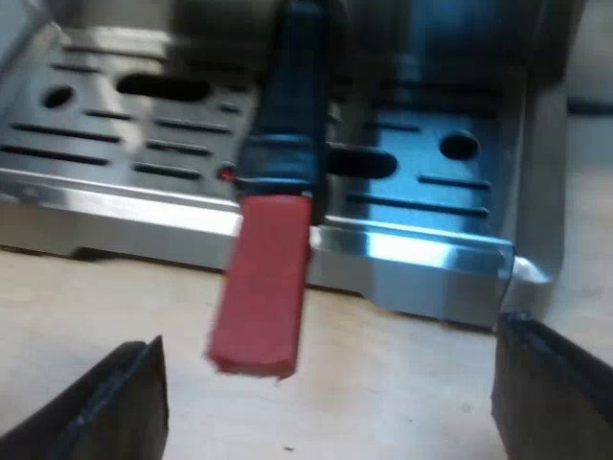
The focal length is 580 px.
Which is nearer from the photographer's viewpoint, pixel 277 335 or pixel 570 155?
pixel 277 335

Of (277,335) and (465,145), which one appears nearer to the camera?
(277,335)

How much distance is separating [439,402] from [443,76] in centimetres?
17.0

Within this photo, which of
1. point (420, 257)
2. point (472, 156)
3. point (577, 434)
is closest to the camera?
point (577, 434)

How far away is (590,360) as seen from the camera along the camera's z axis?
8.8cm

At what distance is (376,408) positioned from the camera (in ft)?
0.919

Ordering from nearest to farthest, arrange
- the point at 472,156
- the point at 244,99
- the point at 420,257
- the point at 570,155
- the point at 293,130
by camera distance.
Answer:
the point at 293,130, the point at 420,257, the point at 472,156, the point at 244,99, the point at 570,155

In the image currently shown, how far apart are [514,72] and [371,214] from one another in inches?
4.68

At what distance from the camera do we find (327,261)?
0.276m

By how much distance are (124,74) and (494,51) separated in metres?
0.206

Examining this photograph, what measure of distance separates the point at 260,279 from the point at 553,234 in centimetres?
17.1

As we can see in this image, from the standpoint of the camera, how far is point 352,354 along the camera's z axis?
296mm

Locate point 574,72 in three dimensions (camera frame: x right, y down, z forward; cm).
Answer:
(15.5, -10.1, 35.3)

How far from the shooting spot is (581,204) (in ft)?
1.098

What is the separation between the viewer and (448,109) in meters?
0.306

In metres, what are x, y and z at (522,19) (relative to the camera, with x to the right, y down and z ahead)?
(0.103, -0.110, 0.294)

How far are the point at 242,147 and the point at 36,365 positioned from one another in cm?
20.5

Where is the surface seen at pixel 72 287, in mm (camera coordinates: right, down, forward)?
(-135, 26, 328)

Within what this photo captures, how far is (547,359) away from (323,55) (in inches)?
5.20

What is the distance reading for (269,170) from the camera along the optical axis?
0.160m

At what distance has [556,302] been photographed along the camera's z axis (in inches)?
11.95

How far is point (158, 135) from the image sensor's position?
309 millimetres
